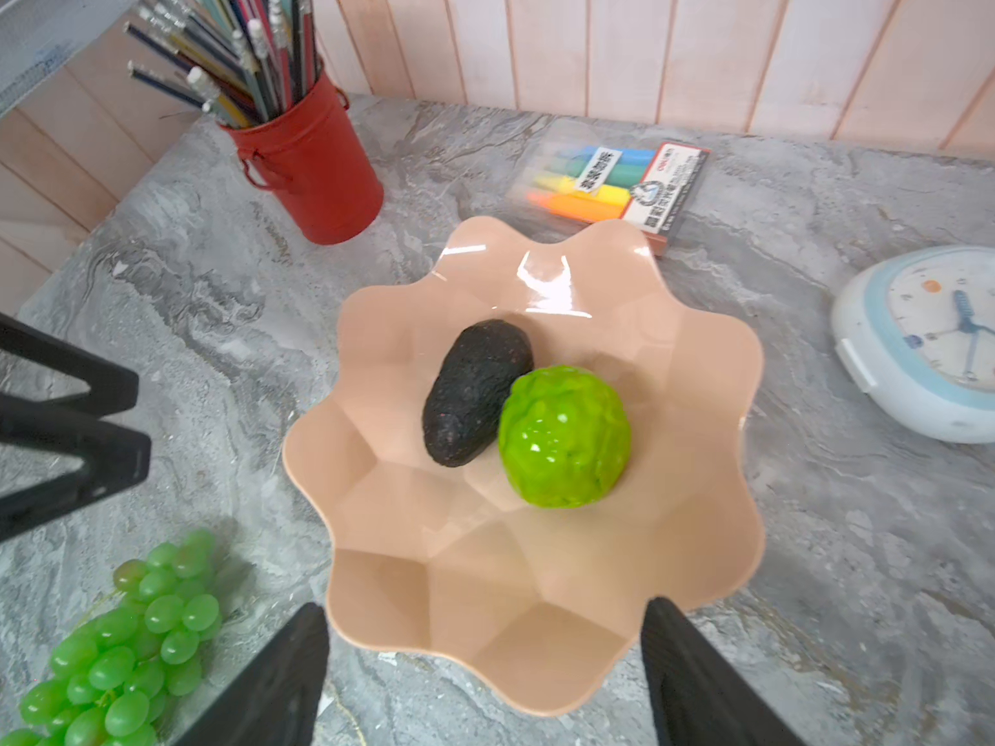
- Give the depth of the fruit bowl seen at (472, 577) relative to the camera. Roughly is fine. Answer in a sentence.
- I'd say 0.23 m.
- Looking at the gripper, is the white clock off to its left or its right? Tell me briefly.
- Going by the photo, right.
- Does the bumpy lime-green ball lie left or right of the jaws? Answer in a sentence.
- It's right for the bumpy lime-green ball.
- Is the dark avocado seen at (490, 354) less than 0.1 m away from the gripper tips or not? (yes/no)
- No
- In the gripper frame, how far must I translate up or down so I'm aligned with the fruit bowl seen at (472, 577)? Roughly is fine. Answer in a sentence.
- It's 0.11 m down.
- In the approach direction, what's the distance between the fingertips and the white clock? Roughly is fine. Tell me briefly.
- Around 0.14 m forward.
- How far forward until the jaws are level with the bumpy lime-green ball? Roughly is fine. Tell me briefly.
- Close to 0.11 m.
